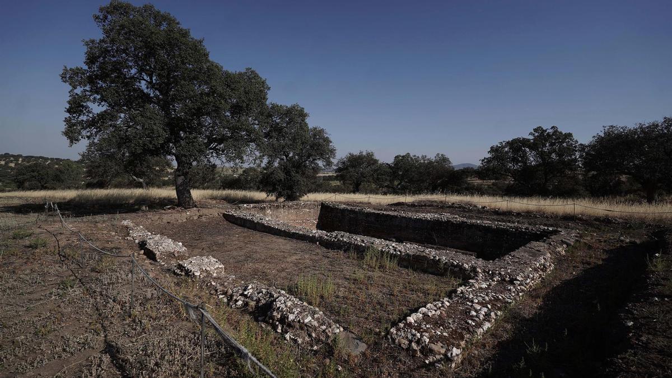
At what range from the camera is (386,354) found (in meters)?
4.20

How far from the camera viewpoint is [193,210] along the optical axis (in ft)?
49.3

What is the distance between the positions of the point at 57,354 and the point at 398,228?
12396 mm

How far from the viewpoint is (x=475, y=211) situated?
18031mm

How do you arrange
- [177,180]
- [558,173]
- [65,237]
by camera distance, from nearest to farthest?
[65,237], [177,180], [558,173]

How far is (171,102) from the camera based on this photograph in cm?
1385

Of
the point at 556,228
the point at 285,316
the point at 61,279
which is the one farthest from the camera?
the point at 556,228

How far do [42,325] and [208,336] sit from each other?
2836 millimetres

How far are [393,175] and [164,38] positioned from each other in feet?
97.3

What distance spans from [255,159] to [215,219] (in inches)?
151

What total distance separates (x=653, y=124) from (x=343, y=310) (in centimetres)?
2520

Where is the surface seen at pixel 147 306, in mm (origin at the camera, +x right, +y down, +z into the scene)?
(-3381, 2103, 5137)

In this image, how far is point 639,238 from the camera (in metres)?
10.5

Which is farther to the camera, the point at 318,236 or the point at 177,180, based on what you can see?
the point at 177,180

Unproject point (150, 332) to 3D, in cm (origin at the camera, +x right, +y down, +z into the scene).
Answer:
(-288, 224, 446)

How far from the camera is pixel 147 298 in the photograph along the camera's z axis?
5.51 m

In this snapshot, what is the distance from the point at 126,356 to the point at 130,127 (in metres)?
11.6

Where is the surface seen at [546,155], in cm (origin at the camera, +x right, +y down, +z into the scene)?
(1875, -295, 2561)

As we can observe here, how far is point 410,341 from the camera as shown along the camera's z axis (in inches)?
172

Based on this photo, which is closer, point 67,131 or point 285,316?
point 285,316

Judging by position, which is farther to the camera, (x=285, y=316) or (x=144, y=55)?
(x=144, y=55)

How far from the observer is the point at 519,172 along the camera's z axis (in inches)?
1068

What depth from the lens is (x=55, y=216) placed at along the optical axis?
15.3m
